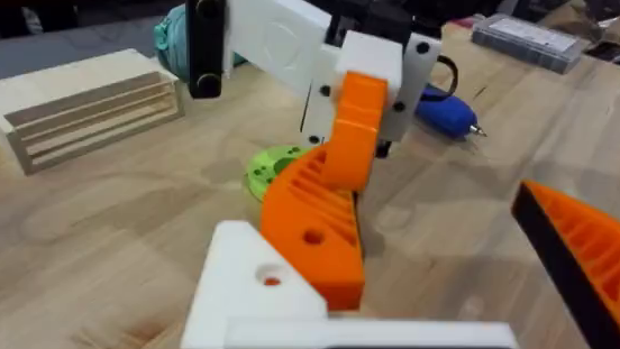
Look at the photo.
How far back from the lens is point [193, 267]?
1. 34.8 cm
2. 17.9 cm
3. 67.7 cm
1
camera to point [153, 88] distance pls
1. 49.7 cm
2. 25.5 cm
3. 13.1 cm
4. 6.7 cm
1
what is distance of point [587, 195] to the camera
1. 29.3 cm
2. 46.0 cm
2
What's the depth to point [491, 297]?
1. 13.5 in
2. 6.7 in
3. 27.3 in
1
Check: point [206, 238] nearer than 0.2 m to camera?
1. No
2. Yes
1
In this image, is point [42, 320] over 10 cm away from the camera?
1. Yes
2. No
1
